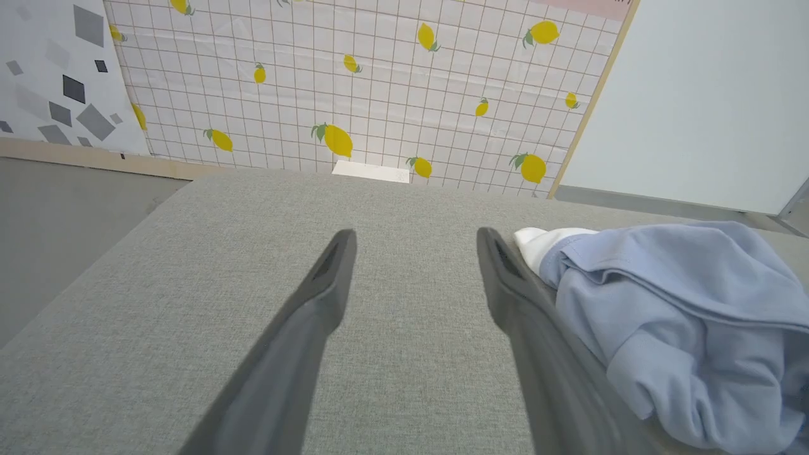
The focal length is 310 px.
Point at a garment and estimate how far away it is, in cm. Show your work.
Location: (684, 301)
Edge pixels: (662, 225), (662, 424)
Apparent span = 424 - 225 = 199 px
Physical span ≈ 12.9 cm
Depth = focal length · physical span / apparent span = 310 · 12.9 / 199 = 20.1 cm
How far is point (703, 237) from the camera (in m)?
0.20
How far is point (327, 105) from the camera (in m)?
0.80
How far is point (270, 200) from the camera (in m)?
0.34
